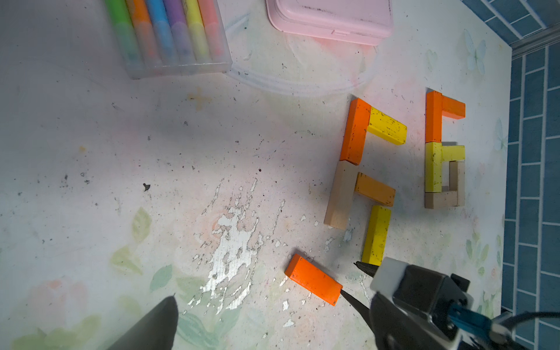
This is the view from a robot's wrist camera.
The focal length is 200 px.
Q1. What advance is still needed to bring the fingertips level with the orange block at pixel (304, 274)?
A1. Approx. 11.3 centimetres.

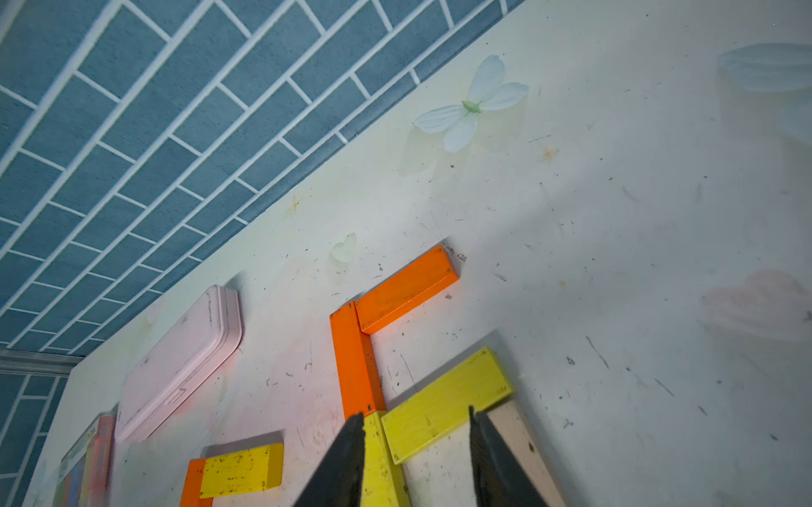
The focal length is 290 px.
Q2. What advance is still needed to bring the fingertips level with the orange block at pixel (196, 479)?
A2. Approx. 9.3 centimetres.

